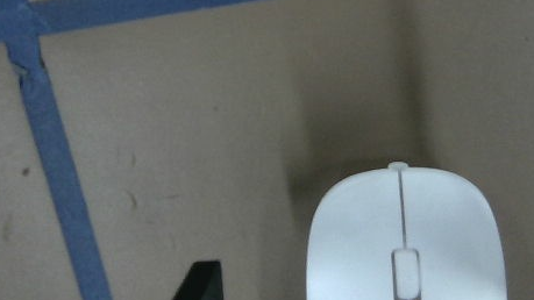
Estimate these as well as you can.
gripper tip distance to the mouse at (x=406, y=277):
1.1 centimeters
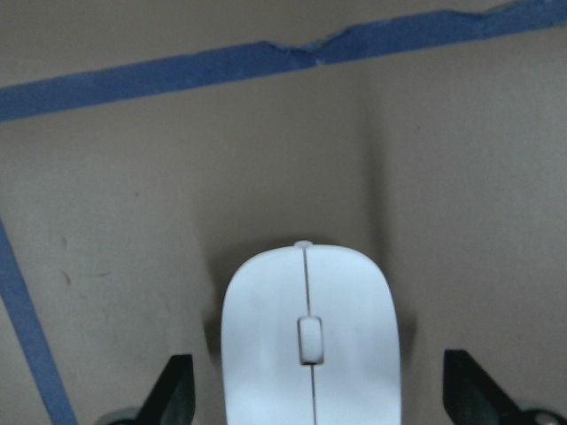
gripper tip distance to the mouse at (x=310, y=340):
3.7 centimeters
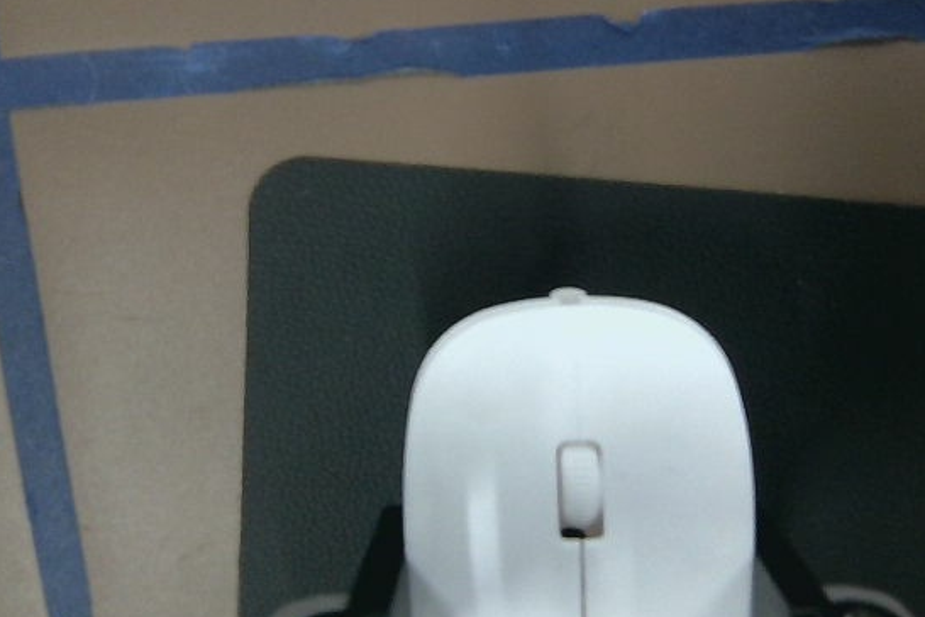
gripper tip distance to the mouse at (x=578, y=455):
4.1 centimeters
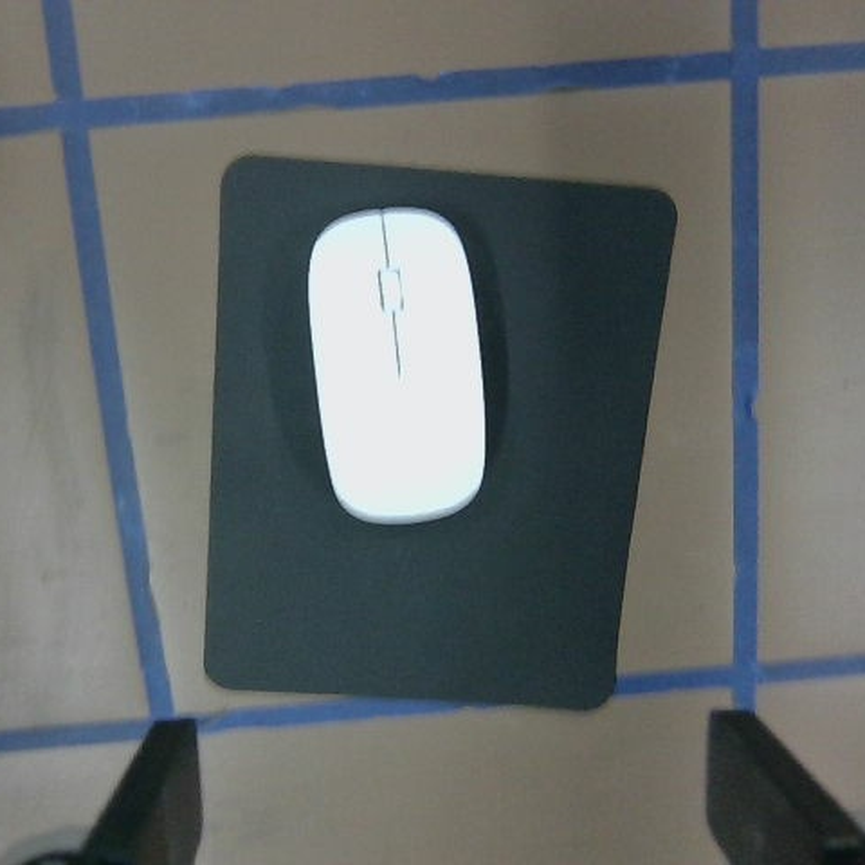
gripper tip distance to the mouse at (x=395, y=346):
18.2 centimeters
